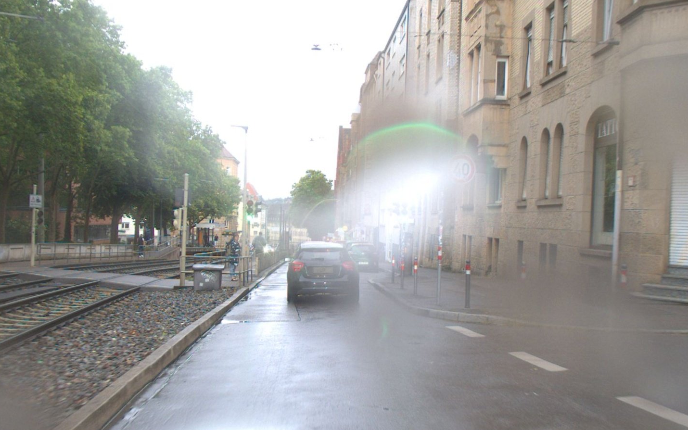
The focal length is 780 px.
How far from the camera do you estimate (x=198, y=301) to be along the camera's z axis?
18.6 meters

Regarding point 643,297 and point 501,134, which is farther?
point 501,134

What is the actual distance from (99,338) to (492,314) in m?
6.77

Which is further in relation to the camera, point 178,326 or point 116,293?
point 116,293

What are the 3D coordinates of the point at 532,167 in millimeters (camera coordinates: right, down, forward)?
(5708, -1368, 23694)

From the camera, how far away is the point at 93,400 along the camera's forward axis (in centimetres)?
705

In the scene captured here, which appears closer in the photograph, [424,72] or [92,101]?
[92,101]

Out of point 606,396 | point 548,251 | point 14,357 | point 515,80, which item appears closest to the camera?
point 606,396

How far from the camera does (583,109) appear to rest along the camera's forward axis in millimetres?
19429

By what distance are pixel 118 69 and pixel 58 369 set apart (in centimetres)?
4778

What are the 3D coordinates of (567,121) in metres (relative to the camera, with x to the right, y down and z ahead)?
(5.89, -2.33, 20.62)

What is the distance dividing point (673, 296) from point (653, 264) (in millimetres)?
860

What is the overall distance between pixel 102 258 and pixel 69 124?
7.26m

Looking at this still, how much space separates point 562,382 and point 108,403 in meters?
4.83

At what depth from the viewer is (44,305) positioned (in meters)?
17.5

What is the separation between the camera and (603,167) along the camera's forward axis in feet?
62.9

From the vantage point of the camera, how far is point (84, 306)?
1821 centimetres

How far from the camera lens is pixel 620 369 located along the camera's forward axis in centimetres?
915

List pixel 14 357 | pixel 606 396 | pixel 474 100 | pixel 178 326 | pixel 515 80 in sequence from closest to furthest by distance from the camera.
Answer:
pixel 606 396, pixel 14 357, pixel 178 326, pixel 515 80, pixel 474 100

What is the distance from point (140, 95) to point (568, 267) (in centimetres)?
4219

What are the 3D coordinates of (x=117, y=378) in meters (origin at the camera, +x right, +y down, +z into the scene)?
(-2.28, 1.57, 7.75)

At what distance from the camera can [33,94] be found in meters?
38.0

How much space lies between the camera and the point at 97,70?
46.8m
